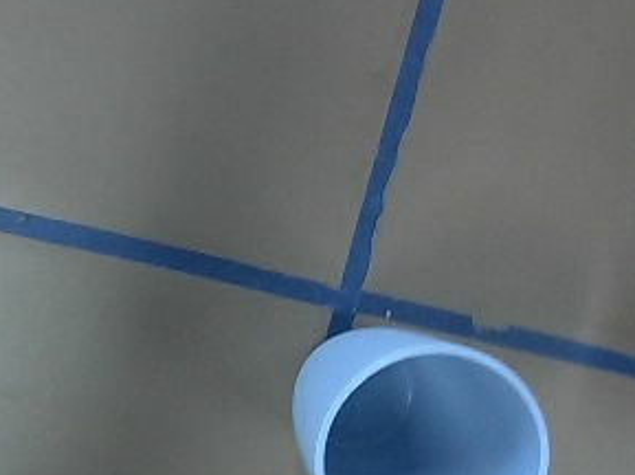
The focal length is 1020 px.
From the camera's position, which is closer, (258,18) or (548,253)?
(258,18)

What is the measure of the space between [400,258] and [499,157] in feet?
0.188

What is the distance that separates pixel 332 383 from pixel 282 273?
0.087 meters

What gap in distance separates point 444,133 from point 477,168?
2.0cm

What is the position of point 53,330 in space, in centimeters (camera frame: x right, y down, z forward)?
(-11.0, 3.8, 41.5)

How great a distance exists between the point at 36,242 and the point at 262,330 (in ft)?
0.333

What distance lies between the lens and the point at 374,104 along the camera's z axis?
43.0 centimetres

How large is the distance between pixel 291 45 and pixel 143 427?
6.66 inches

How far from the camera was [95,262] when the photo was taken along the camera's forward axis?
0.415 m

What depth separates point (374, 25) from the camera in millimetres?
428

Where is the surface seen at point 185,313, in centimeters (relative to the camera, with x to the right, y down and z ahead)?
(-5.5, 3.1, 42.4)

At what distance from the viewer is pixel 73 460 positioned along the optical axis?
0.421m

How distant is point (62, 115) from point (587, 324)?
0.782ft

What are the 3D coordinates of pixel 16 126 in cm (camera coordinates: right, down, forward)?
(-12.1, -4.5, 40.5)

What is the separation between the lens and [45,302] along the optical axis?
1.355ft

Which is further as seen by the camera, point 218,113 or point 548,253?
point 548,253

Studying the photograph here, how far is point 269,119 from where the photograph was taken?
423 millimetres

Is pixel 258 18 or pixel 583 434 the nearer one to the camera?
pixel 258 18

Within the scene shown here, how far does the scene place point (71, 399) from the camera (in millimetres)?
418

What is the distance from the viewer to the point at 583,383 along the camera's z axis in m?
0.457

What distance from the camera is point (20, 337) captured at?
413mm
